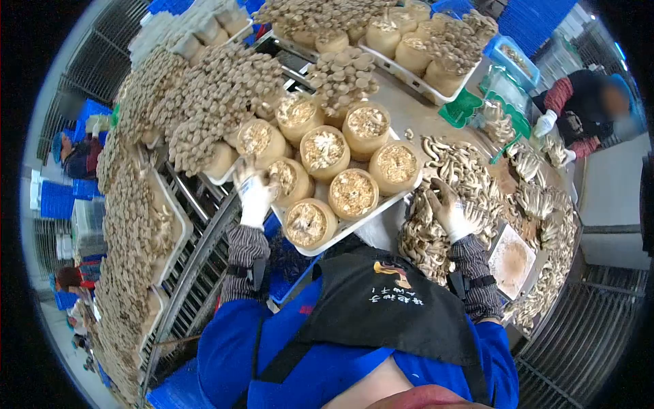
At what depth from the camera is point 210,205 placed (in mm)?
1344

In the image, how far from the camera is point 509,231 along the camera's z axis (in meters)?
0.545

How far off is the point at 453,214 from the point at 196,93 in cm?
85.7

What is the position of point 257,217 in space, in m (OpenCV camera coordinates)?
(-0.183, 0.030, 0.444)

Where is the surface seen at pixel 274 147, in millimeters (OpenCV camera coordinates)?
(-179, -158, 552)

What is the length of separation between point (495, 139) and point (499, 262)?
47.8cm

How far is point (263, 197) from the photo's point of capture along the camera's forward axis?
0.450 meters

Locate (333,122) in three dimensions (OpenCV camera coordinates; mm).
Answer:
(-15, -247, 598)

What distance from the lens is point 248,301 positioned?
354 millimetres

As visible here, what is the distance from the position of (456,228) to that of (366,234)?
30.8 centimetres

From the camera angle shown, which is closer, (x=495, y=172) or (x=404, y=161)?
(x=404, y=161)

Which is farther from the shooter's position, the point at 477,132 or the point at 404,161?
the point at 477,132

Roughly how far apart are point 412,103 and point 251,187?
66.3 centimetres

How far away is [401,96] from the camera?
0.724m

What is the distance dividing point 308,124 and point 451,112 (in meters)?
0.567

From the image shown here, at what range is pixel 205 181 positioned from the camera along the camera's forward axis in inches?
30.38

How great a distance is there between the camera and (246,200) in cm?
44.7

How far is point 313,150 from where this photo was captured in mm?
537

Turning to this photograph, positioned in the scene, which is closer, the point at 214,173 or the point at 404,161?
the point at 404,161

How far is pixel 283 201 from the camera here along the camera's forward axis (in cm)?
54.6

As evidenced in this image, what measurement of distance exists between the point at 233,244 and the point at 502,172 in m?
0.963
